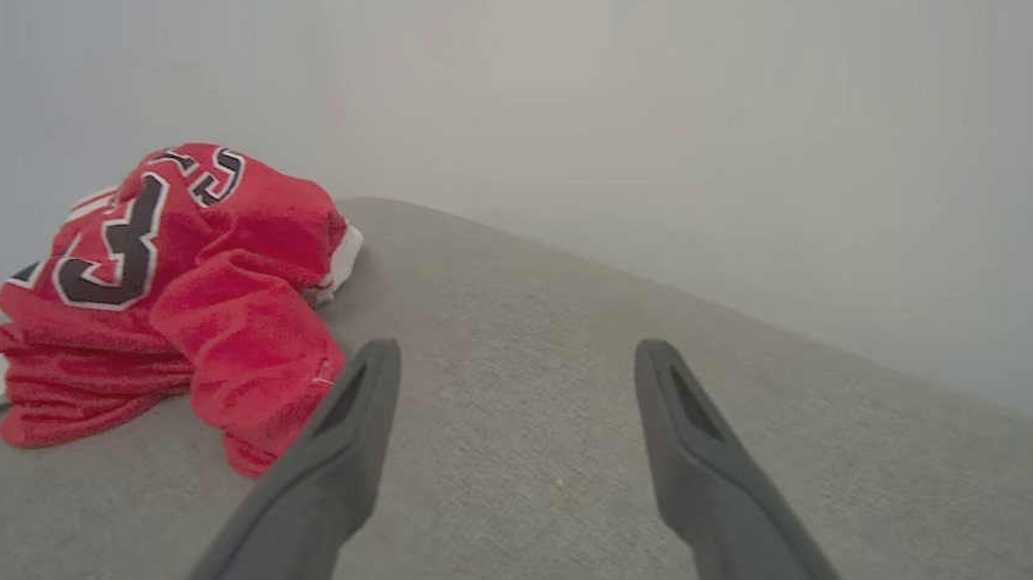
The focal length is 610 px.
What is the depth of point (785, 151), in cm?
43.1
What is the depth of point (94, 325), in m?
0.272
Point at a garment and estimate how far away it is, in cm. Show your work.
Pixel: (162, 305)
Edges: (7, 281), (322, 321)
Size in the image = sqrt((322 - 7)^2 + (321 - 281)^2) = 318 px
Physical size: about 14.6 cm
Depth = focal length * physical size / size in the image = 610 * 14.6 / 318 = 28.0 cm
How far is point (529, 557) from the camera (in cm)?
21.1
